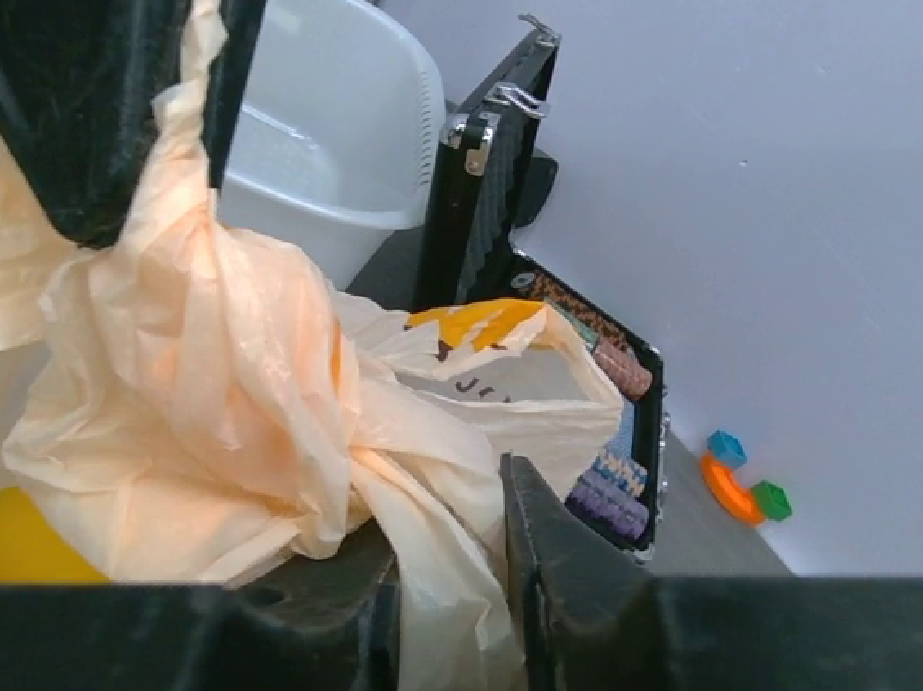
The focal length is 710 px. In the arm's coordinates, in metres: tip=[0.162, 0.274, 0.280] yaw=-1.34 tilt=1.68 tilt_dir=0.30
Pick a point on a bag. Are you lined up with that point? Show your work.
Bag: at (247, 417)
Spot straight below the gripper: (464, 465)
Offset right in the picture ≈ -0.049 m
Offset up in the picture ≈ -0.032 m (measured in the arm's xy plane; from this camera angle, the point appears above the landing spot)
Picture right, in the arm's axes = (cos(yaw), sin(yaw)) = (cos(-1.34), sin(-1.34)) = (0.229, -0.973)
Picture up, in the arm's axes = (-sin(yaw), cos(yaw)) = (0.973, 0.229)
Move = offset right · picture right + offset up · picture up = -0.049 · (0.229, -0.973) + (-0.032) · (0.973, 0.229) = (-0.042, 0.040) m
New position = tip + move = (0.162, 0.274) + (-0.042, 0.040) = (0.120, 0.314) m
Length of the move = √((-0.042)² + 0.040²) = 0.058 m
Lined up (within 0.02 m)? 0.058 ≥ 0.02, so no
